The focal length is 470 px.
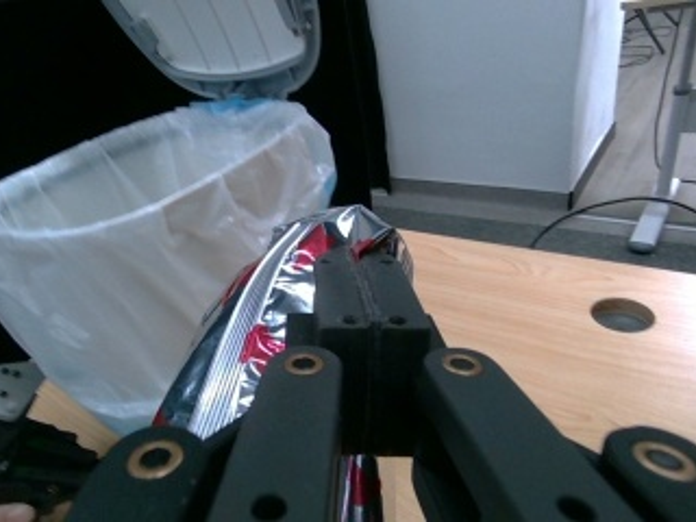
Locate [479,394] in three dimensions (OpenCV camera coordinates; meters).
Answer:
(0.018, 0.018, 0.065)

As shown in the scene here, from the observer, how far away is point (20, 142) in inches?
41.62

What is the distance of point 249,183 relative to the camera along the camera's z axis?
0.834ft

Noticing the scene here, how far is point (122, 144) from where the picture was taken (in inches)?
14.64

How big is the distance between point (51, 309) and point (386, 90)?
6.012 ft

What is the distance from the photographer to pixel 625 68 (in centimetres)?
307.2

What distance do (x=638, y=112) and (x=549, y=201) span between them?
1089 millimetres

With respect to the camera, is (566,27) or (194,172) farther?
(566,27)

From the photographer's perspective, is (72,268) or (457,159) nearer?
(72,268)

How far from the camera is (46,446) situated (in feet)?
1.07

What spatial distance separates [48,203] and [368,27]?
1.71 m

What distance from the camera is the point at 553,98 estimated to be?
1.63 meters

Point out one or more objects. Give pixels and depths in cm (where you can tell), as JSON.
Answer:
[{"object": "foil bag", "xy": [244, 327]}, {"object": "lined bin", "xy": [135, 238], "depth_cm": 21.5}]

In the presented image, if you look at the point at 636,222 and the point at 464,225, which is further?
the point at 464,225

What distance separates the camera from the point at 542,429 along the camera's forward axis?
59mm

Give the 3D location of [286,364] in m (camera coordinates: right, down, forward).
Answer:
(-0.009, 0.016, 0.071)

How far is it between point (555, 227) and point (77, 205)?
1.67m

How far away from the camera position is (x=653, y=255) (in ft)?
4.89
